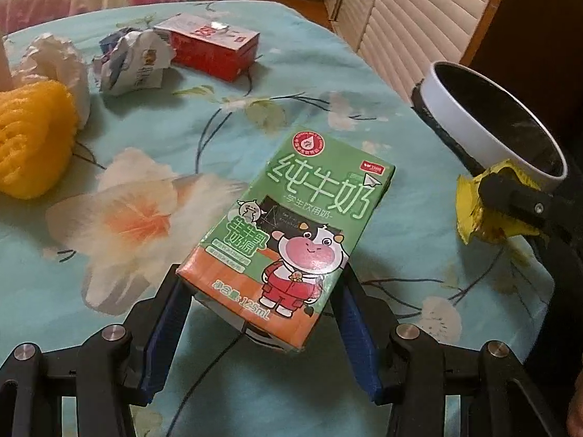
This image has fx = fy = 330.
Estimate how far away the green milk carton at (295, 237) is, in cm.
11.0
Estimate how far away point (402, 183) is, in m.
0.206
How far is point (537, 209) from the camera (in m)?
0.119
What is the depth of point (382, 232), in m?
0.177
